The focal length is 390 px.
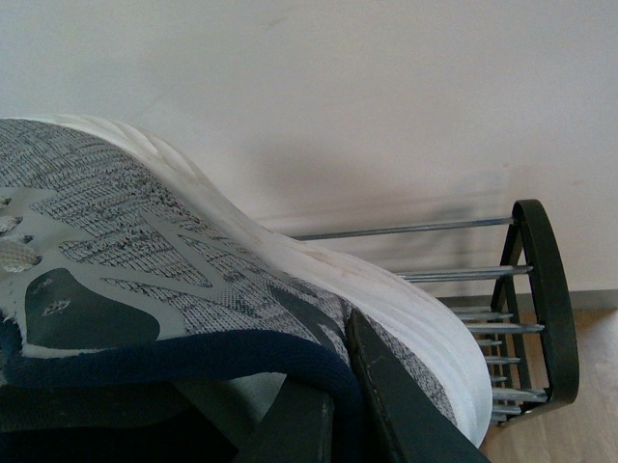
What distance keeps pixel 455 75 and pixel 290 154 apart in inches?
7.00

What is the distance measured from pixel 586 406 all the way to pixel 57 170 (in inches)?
34.55

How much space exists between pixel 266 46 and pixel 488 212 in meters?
0.330

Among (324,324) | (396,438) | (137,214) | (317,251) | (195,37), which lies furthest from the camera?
(195,37)

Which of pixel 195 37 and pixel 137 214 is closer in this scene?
pixel 137 214

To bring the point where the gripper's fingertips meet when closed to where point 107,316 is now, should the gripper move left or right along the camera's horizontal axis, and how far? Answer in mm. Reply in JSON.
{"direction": "left", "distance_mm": 49}

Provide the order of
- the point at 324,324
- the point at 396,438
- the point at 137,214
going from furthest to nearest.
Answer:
the point at 137,214 → the point at 324,324 → the point at 396,438

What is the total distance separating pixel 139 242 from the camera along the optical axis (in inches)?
4.15

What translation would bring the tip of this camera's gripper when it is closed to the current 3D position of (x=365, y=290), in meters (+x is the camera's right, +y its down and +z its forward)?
(0.013, -0.002, 0.042)

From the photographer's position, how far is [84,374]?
0.069 metres

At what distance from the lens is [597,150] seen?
1.221 ft

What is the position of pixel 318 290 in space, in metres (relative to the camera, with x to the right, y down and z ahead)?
(0.002, 0.015, 0.102)

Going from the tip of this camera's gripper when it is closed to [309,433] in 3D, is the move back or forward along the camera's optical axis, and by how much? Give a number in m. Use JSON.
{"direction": "back", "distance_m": 0.041}

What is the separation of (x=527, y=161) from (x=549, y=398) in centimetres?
22.8

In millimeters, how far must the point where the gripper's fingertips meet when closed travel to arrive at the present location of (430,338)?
44

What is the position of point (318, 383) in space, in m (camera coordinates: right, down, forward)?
(0.002, 0.027, 0.069)

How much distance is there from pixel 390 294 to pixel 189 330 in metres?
0.087

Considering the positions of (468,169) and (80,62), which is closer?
(80,62)

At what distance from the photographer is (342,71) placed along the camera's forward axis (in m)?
0.317

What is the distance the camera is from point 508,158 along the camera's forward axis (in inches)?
15.37

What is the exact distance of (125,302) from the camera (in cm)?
8.1

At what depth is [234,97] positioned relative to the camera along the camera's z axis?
35.0cm

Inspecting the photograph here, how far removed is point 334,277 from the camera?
150mm

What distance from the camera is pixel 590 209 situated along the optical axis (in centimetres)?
46.2

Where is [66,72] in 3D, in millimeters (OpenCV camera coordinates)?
(-217, -146, 339)

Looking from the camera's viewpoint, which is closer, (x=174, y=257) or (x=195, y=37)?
(x=174, y=257)

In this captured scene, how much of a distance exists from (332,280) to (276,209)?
36.6 cm
